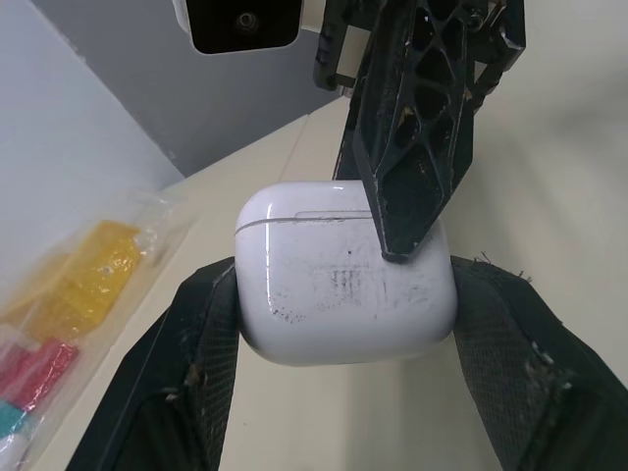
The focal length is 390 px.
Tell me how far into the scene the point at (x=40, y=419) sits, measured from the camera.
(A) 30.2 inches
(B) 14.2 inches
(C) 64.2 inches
B
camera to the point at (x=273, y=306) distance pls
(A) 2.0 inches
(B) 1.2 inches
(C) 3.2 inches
C
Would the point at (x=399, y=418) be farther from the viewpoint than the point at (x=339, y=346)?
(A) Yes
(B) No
A
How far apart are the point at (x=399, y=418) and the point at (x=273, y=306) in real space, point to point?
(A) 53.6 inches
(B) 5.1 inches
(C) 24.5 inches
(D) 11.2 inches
B
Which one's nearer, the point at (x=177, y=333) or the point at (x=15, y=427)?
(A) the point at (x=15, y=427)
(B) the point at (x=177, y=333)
B
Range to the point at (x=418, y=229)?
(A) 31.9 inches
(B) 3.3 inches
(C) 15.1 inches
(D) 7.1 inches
B
